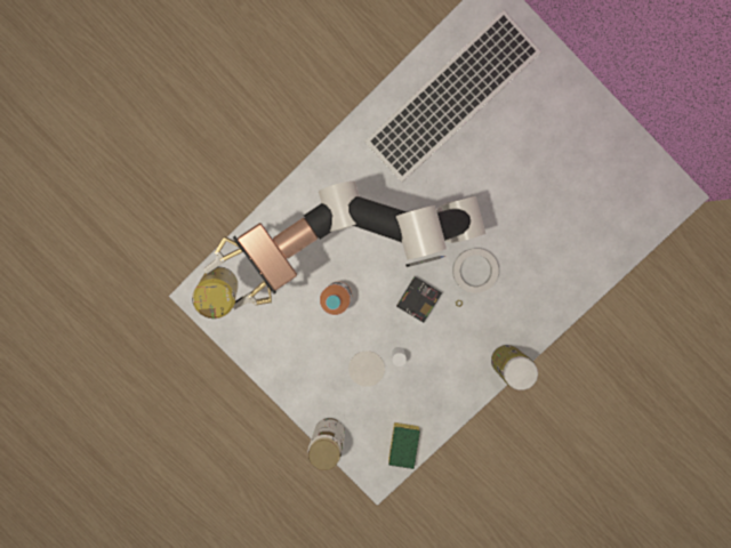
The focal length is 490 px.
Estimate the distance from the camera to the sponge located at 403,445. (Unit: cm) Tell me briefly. The camera is 118 centimeters from the sponge located at 403,445.
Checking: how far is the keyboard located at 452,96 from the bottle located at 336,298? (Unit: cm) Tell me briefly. roughly 54 centimeters
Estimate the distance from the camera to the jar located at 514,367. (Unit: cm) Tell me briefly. 107 centimeters or so.
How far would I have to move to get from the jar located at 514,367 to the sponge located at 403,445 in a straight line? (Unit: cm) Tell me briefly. About 33 centimeters apart.
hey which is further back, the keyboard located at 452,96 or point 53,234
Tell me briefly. That's point 53,234.
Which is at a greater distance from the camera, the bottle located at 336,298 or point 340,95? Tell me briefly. That's point 340,95.
